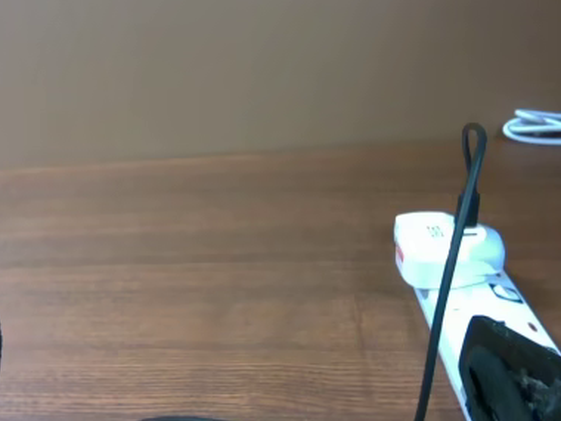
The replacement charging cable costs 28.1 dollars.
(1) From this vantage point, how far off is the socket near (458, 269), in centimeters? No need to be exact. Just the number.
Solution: 32
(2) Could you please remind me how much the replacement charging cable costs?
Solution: The replacement charging cable costs 28.1 dollars.
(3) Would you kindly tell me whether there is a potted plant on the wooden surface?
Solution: No, there is no potted plant in view.
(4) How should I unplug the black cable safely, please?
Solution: Grip the connector, don't yank the cable
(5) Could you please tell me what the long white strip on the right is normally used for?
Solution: Supplying power to several devices
